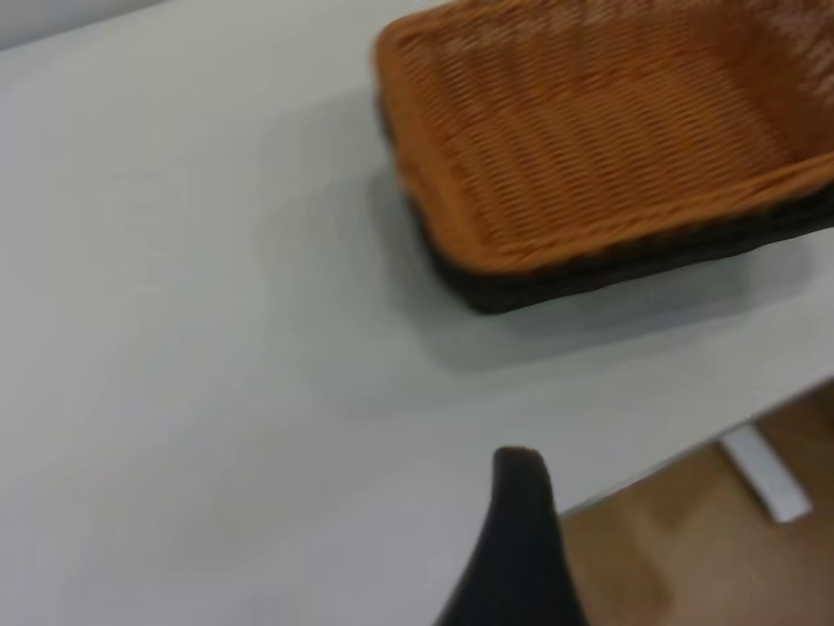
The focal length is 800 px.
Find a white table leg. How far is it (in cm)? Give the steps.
Location: (766, 474)
Edge pixels: (750, 485), (781, 463)
Size in pixels = sqrt((781 - 750)^2 + (485 - 463)^2) = 38 px
Real size ≈ 6.8 cm
Depth = focal length * real size / size in pixels = 800 * 6.8 / 38 = 143.2 cm
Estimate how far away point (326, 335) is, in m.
0.572
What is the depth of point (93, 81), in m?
0.701
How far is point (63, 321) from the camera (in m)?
0.574
